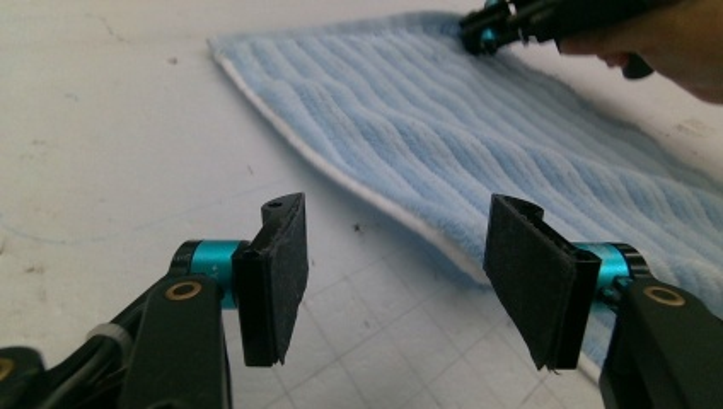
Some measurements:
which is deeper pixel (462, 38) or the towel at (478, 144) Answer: Pixel (462, 38)
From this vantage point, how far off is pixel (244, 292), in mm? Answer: 70 mm
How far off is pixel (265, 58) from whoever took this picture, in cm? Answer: 23.6 cm
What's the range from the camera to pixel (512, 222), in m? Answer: 0.089 m
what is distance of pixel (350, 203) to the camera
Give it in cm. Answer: 17.3 cm
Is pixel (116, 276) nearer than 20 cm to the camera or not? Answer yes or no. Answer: Yes
